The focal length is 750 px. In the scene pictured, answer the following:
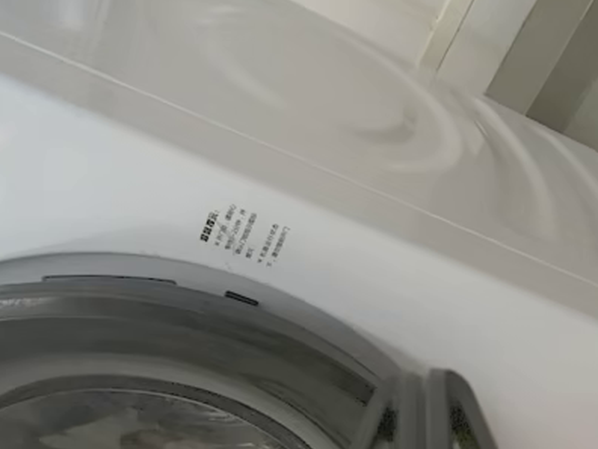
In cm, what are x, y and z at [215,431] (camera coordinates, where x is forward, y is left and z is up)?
(56.7, 6.6, -16.0)

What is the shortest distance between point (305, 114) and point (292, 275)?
146 millimetres

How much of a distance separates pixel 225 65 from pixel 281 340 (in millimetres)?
225

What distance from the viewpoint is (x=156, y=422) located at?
0.562 metres

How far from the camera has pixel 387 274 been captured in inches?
17.82

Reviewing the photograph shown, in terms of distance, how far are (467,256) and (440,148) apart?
18.5cm

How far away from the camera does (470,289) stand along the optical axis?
1.489ft

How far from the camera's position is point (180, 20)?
0.611 metres

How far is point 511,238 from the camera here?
511 mm

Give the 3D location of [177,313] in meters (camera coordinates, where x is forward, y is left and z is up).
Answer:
(0.428, 0.069, -0.051)

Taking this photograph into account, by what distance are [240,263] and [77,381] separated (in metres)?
0.139

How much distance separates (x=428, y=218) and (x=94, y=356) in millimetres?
226

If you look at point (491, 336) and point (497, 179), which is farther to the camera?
point (497, 179)

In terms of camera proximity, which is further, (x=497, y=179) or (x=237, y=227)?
(x=497, y=179)

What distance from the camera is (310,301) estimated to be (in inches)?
18.36

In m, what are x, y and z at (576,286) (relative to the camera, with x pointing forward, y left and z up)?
(0.485, -0.187, -0.041)

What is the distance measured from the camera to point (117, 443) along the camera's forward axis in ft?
1.914

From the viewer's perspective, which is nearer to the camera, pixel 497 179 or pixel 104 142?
pixel 104 142

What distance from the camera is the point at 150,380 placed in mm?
484

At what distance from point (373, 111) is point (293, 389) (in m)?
0.266

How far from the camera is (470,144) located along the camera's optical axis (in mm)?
668
